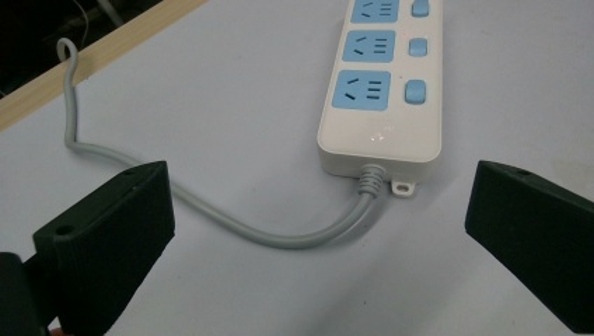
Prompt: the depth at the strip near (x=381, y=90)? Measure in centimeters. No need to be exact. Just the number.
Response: 19

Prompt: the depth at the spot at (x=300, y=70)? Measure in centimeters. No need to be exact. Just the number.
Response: 26

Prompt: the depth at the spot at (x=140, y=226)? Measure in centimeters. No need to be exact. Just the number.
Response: 8

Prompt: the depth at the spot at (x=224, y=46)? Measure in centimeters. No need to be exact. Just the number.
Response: 29

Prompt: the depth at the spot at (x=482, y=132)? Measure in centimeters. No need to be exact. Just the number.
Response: 20

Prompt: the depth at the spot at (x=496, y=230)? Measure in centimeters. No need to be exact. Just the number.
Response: 8

